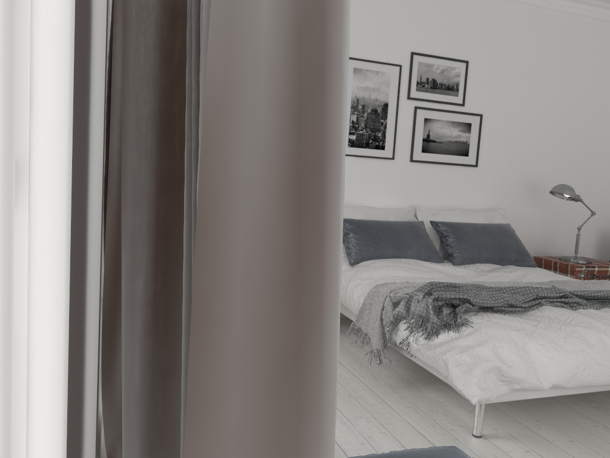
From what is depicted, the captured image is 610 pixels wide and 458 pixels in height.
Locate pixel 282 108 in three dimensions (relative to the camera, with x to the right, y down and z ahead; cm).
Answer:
(-1, -7, 29)

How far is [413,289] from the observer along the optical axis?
3.02 meters

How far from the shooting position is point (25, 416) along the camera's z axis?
0.68ft

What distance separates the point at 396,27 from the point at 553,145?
2041 millimetres

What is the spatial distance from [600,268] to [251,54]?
203 inches

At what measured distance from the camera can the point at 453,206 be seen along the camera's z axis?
4911 mm

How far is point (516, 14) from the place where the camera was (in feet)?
16.1

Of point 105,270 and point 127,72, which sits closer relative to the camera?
point 127,72

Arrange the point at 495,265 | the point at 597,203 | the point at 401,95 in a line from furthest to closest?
the point at 597,203
the point at 401,95
the point at 495,265

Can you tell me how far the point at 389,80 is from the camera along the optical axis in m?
4.53

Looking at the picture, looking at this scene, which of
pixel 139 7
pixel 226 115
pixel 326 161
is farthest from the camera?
pixel 139 7

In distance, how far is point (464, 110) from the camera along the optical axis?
190 inches

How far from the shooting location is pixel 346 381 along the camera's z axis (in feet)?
10.2

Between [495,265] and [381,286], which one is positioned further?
[495,265]

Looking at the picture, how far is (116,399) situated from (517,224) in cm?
446

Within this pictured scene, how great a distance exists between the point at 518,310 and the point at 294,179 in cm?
291

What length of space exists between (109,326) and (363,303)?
1.88 m

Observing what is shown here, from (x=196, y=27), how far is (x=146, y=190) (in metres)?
0.24

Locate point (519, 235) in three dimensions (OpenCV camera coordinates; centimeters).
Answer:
(211, 6, 522)

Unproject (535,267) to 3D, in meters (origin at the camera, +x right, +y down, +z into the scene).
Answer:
(1.94, 0.32, 4.44)

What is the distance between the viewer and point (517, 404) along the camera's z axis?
2928 mm

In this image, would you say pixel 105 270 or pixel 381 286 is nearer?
pixel 105 270

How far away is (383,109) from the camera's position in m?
4.55
